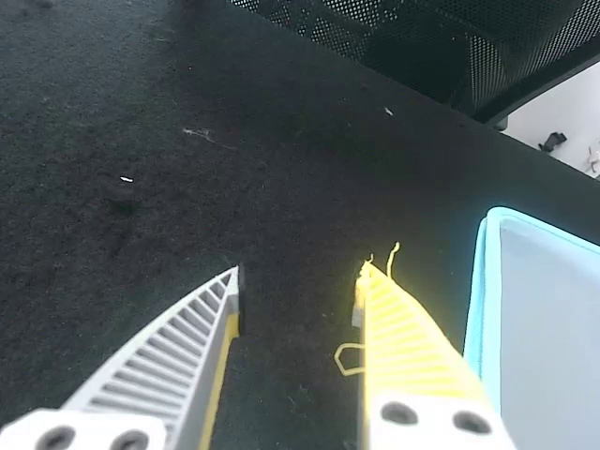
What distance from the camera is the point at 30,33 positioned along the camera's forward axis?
1.113 ft

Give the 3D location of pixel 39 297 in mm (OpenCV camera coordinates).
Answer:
(-125, 39, 214)

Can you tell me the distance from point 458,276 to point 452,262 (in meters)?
0.011

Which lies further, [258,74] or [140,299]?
[258,74]

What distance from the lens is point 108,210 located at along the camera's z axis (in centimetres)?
25.6

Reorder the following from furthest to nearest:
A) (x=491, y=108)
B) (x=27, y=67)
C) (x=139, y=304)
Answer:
(x=491, y=108)
(x=27, y=67)
(x=139, y=304)

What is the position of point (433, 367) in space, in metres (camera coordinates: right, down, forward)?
(0.030, 0.031, 0.089)

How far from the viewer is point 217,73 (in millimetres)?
370

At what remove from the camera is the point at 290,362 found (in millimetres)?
227

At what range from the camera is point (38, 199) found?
0.816 ft

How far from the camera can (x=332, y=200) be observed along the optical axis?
1.017 feet

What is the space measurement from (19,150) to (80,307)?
118 mm

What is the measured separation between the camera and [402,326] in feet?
0.340

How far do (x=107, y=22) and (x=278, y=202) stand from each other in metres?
0.234

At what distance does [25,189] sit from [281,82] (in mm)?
226

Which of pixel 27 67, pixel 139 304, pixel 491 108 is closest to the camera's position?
pixel 139 304

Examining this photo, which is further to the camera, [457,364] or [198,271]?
[198,271]

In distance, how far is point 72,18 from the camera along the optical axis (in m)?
0.366

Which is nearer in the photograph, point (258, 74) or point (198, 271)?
point (198, 271)

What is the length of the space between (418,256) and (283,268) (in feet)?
0.328

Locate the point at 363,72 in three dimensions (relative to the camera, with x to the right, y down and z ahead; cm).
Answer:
(7.6, -14.8, 43.4)

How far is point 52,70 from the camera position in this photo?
0.318 metres

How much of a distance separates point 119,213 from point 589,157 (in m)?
1.780
